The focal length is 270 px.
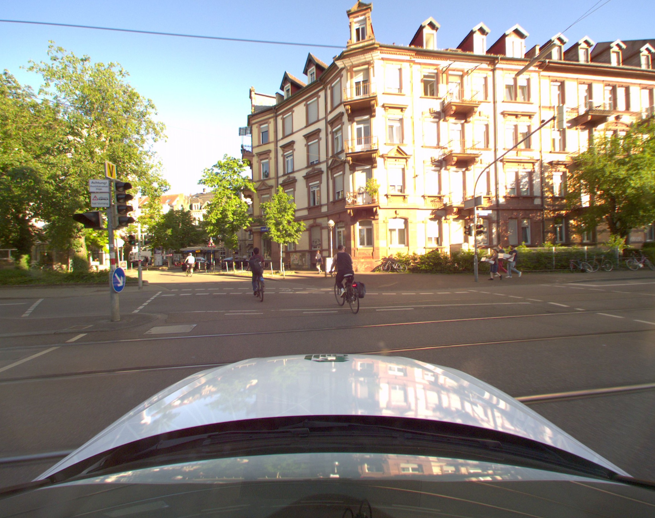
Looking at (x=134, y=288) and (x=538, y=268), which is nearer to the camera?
(x=134, y=288)

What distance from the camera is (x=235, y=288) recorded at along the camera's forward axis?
12.8 metres

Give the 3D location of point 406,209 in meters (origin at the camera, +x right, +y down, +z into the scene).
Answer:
(5.59, -3.49, 19.00)

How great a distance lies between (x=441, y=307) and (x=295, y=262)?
17932 millimetres

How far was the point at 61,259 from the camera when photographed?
32.4 m

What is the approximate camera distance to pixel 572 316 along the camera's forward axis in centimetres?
628

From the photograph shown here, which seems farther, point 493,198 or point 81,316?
point 493,198

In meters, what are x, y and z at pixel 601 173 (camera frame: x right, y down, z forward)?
(17.06, -5.27, 16.81)

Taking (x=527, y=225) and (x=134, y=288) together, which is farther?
(x=527, y=225)

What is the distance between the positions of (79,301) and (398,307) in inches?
449

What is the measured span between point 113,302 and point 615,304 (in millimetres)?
15533

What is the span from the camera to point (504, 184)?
2040 cm

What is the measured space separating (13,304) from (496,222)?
26959 millimetres

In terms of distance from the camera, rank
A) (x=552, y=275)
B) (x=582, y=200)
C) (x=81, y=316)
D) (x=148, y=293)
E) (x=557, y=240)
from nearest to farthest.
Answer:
(x=81, y=316) → (x=148, y=293) → (x=552, y=275) → (x=582, y=200) → (x=557, y=240)

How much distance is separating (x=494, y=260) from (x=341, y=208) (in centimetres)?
1063

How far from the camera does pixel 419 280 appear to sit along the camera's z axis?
14.8 metres

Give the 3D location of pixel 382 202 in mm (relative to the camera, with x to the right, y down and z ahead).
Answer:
(3871, -3942, 18865)

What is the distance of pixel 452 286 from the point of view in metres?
12.7

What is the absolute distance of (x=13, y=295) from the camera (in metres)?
11.6

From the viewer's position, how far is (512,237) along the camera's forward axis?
20.8 m

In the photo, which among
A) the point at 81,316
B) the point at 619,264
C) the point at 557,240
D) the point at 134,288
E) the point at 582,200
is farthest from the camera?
the point at 557,240

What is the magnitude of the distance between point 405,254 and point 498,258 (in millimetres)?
6168

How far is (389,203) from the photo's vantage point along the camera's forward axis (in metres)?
19.0
